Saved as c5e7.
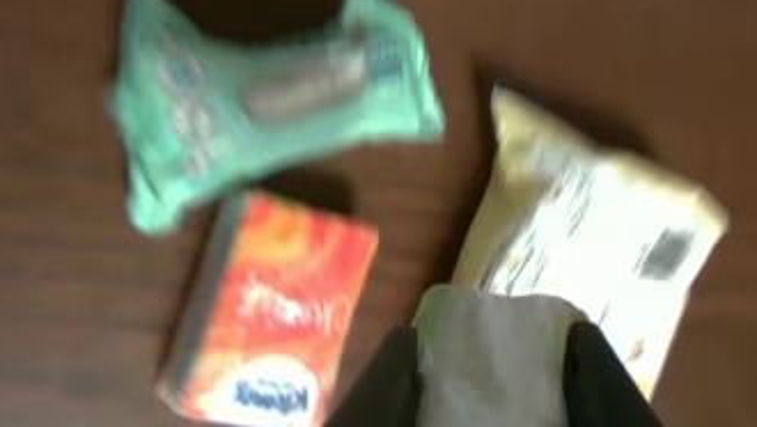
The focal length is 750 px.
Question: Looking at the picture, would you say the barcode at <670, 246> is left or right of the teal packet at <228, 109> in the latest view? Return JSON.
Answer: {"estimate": "right"}

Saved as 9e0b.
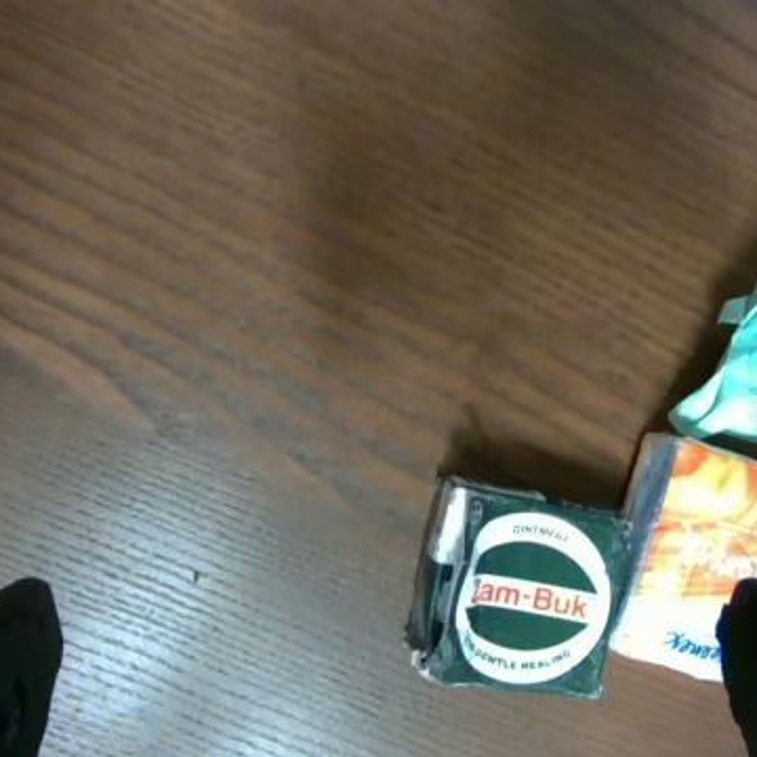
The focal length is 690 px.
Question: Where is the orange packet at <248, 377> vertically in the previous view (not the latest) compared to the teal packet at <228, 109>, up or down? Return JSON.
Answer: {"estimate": "down"}

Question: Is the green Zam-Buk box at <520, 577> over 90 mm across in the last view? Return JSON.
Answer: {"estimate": false}

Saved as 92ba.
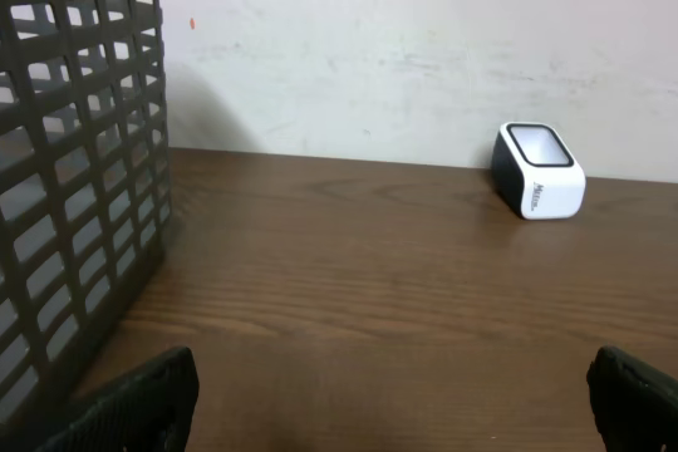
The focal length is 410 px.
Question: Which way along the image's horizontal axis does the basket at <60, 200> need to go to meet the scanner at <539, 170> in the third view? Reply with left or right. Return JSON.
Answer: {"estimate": "right"}

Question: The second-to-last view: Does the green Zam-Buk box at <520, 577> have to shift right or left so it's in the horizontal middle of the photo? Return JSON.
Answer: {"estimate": "left"}

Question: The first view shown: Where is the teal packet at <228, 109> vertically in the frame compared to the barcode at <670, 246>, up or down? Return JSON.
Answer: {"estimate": "up"}

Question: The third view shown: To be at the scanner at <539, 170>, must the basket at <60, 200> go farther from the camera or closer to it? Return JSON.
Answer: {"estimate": "farther"}

